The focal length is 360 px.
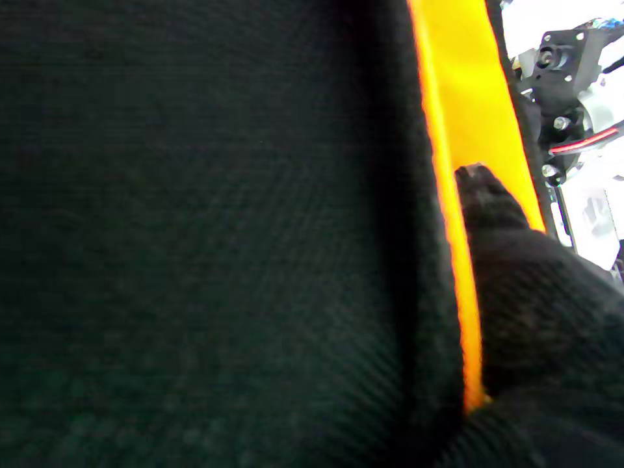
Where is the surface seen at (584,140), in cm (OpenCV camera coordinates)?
(19.7, -6.8, 26.1)

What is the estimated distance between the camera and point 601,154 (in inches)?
10.49

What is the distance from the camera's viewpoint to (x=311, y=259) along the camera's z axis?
0.082 m

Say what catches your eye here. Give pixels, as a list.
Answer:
- orange strip (468,117)

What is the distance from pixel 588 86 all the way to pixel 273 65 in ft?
0.933

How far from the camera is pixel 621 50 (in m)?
0.686

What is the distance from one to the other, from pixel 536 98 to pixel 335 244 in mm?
280

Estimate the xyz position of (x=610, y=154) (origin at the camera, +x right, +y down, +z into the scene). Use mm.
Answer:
(223, -59, 268)

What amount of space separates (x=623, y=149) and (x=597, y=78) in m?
0.056

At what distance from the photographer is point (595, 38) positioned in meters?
0.250

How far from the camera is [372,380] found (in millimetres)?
77

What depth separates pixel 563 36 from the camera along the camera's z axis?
260mm

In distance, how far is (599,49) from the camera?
254mm

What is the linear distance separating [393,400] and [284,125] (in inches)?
2.70

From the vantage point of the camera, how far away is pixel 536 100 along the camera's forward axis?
27.9 centimetres
